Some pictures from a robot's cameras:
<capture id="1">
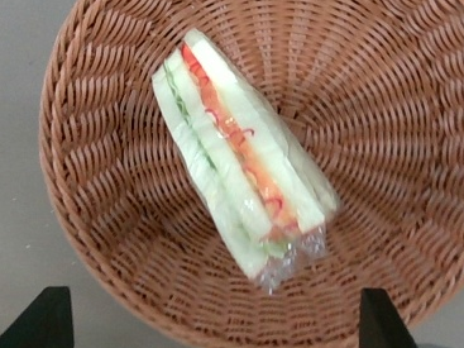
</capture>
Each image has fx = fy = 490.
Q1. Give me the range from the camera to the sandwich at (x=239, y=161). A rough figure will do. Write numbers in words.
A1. Ten inches.

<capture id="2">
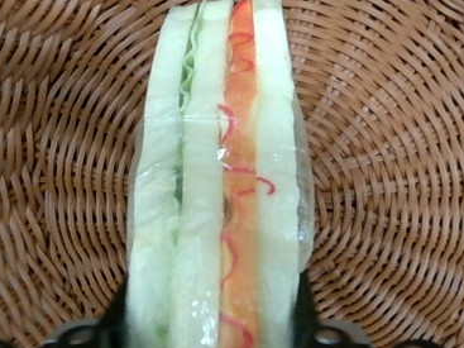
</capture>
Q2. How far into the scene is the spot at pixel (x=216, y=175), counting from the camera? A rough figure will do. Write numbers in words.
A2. Six inches.

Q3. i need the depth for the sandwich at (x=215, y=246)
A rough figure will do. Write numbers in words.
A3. Five inches.

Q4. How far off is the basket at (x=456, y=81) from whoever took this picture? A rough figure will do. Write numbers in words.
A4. Eight inches.

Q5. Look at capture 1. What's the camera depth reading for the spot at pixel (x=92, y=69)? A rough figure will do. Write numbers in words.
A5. Twelve inches.

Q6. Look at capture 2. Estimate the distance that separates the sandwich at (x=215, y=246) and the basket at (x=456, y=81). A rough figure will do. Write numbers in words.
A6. Five inches.

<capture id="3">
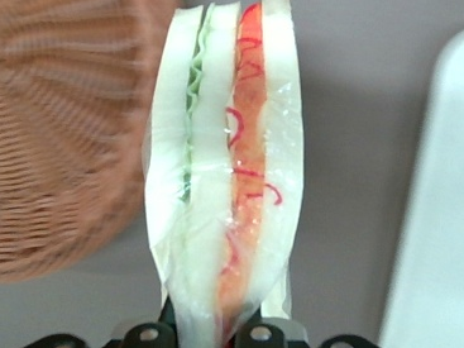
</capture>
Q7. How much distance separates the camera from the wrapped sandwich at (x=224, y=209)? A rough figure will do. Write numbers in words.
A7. Six inches.

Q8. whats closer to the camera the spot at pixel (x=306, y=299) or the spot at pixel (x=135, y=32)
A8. The spot at pixel (x=135, y=32).

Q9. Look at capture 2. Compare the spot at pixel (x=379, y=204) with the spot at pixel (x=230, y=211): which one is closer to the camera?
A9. The spot at pixel (x=230, y=211).

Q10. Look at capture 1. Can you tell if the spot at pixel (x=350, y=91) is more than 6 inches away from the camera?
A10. Yes.

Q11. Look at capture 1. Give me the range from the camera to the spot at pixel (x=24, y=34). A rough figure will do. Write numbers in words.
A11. Thirteen inches.

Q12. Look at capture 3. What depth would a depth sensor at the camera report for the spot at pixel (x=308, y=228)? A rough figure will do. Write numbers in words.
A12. Fourteen inches.

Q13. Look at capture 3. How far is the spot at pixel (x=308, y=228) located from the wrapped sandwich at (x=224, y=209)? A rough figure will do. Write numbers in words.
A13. Eight inches.

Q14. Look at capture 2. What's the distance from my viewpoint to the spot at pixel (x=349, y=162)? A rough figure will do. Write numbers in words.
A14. Nine inches.

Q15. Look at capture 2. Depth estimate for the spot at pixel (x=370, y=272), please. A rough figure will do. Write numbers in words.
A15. Nine inches.

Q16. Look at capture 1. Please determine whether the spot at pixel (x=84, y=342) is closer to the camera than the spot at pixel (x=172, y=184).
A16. No.

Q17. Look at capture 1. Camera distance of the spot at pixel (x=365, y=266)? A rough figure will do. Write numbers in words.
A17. Fourteen inches.

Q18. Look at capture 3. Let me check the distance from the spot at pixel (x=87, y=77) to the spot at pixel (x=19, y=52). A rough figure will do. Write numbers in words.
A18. Two inches.

